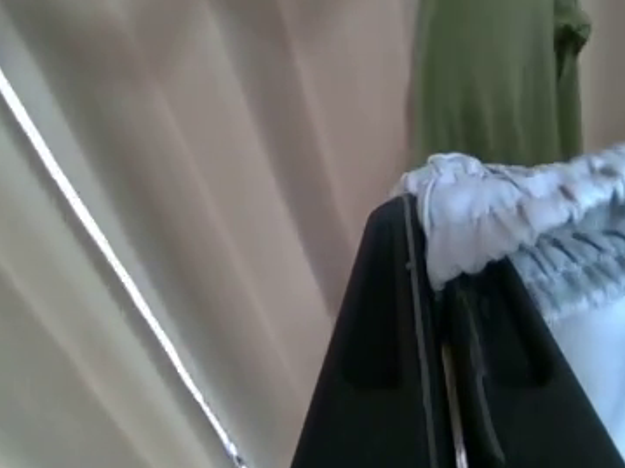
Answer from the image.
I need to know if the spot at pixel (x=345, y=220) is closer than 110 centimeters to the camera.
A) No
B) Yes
B) Yes
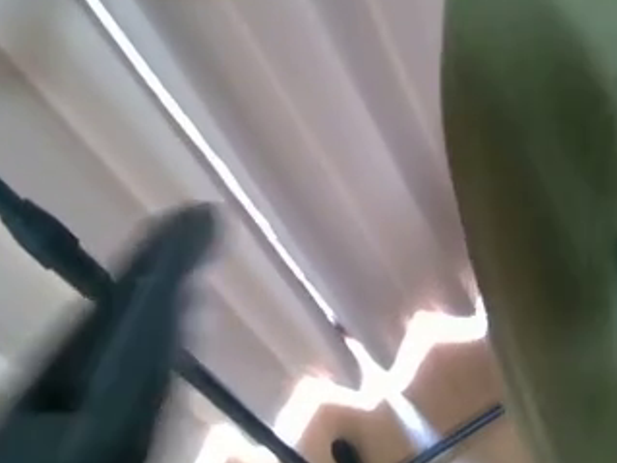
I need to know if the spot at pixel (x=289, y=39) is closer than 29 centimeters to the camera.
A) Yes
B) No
B) No
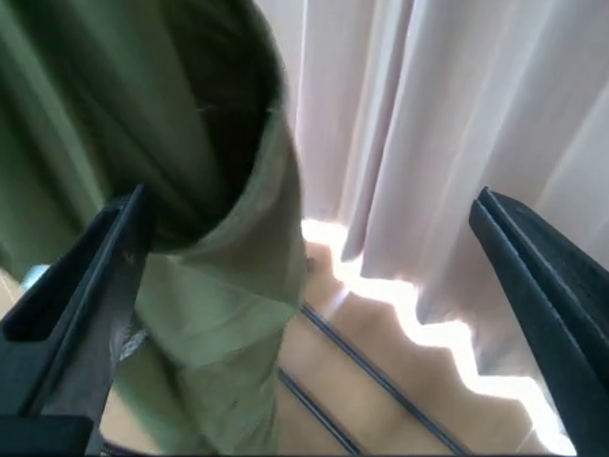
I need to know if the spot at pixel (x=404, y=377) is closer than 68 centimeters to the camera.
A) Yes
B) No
B) No
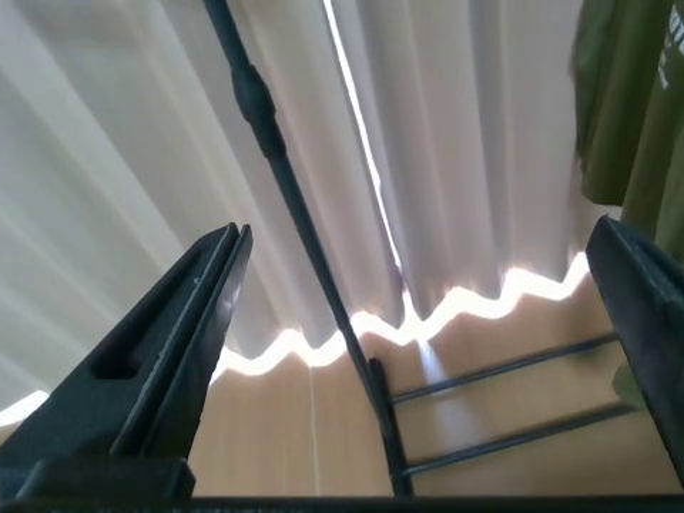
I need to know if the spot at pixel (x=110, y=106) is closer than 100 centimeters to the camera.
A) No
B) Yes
B) Yes
